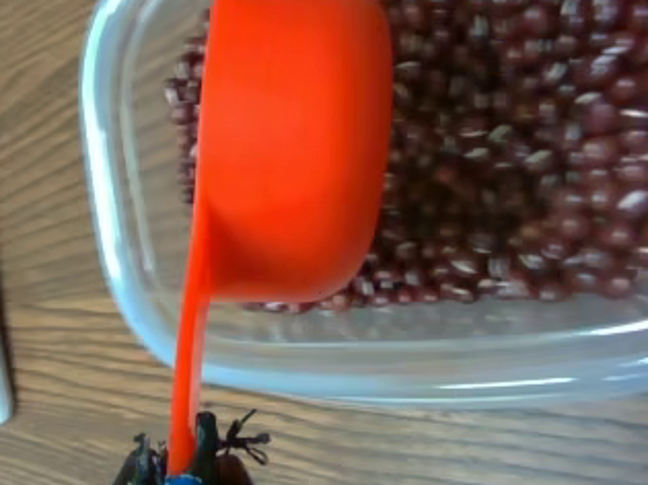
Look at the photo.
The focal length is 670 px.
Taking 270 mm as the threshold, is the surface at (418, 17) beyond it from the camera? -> No.
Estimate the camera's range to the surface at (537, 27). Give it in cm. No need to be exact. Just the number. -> 15
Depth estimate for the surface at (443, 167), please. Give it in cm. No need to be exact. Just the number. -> 18
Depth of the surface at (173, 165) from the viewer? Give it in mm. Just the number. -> 194
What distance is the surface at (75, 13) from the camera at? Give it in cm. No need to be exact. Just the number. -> 29
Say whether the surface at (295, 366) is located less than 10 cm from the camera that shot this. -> No.
